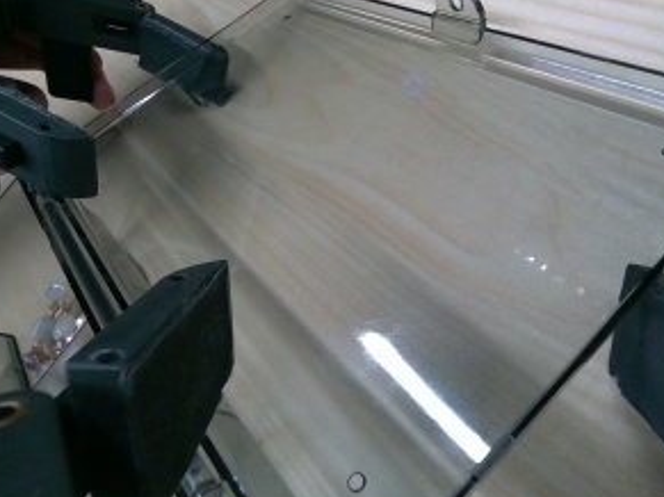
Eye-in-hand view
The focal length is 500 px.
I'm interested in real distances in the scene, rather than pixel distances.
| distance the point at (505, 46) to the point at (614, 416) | 10.9 cm. |
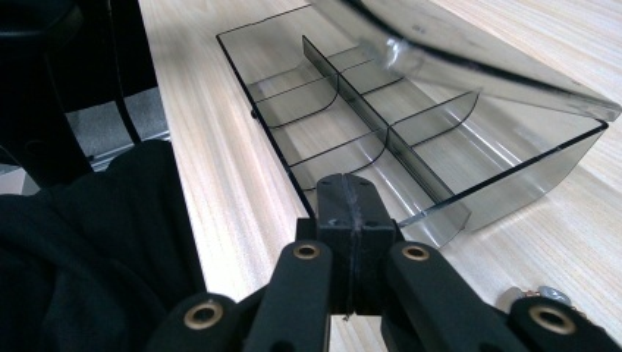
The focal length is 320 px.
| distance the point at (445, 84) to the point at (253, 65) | 15.4 cm. |
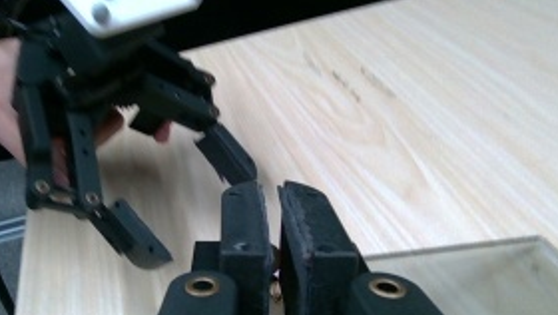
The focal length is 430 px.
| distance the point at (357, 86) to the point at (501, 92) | 10.6 cm. |
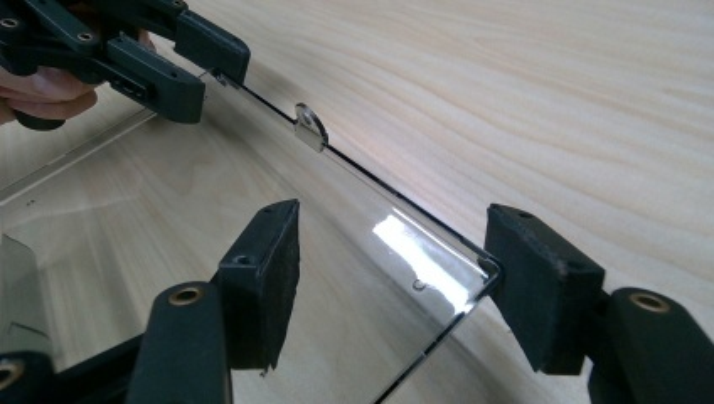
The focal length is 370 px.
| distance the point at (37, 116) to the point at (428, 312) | 25.4 cm. |
